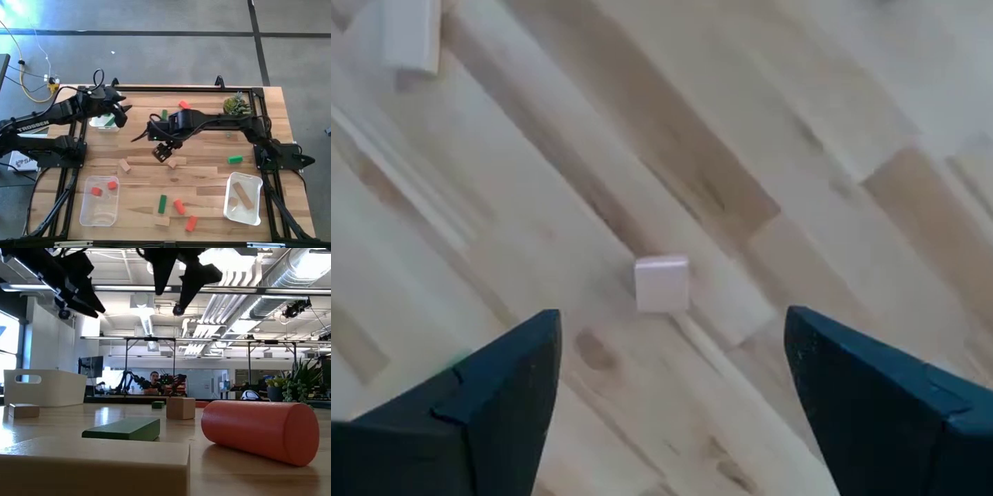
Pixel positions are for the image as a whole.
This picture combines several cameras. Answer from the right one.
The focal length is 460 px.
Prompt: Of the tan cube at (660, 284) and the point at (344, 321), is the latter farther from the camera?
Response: Yes.

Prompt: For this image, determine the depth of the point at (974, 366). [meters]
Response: 0.298 m.

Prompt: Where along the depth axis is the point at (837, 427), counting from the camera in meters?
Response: 0.087 m.

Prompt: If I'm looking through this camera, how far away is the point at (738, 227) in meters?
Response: 0.289 m.

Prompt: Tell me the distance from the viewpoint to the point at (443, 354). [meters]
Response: 0.311 m.

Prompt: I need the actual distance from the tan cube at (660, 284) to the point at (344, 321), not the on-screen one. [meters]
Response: 0.232 m.

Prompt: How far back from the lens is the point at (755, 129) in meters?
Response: 0.279 m.

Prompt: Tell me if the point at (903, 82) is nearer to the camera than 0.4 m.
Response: Yes.

